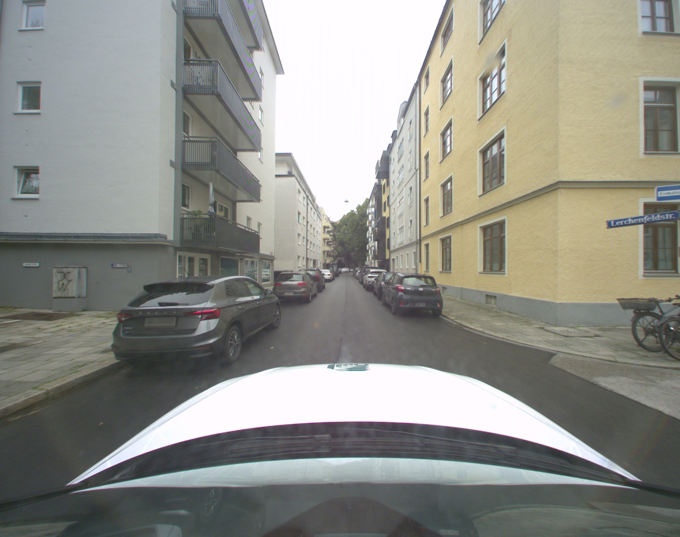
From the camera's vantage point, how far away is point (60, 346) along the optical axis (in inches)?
190

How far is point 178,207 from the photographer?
357 inches

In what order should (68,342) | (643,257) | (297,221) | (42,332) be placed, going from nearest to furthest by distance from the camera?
(68,342)
(42,332)
(643,257)
(297,221)

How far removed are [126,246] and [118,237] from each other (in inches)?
15.2

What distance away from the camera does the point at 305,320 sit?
25.7ft

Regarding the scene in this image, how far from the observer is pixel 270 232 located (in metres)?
21.0

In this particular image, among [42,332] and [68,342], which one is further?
[42,332]

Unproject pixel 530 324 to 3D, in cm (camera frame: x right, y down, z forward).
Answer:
(523, 159, 718)

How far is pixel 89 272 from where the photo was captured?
830 cm

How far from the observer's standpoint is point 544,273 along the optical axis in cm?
750

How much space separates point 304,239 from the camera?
37081mm

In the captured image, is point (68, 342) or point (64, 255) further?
point (64, 255)

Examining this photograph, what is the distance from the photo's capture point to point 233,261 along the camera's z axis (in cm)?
1429

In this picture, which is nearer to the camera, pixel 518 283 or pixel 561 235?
pixel 561 235

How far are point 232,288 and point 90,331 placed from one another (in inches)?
168

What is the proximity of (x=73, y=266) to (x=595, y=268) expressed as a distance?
15.9m

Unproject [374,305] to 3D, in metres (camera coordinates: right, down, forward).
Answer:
(1.28, 1.66, 11.00)

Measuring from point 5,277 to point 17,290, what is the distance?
611mm

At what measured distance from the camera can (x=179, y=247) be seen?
9079 mm

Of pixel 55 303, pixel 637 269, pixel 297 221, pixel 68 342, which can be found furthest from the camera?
pixel 297 221

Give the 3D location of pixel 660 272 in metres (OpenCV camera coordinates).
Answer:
(8.92, 0.15, 7.18)

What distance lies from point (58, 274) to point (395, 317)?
10736 millimetres

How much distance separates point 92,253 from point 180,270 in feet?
8.14
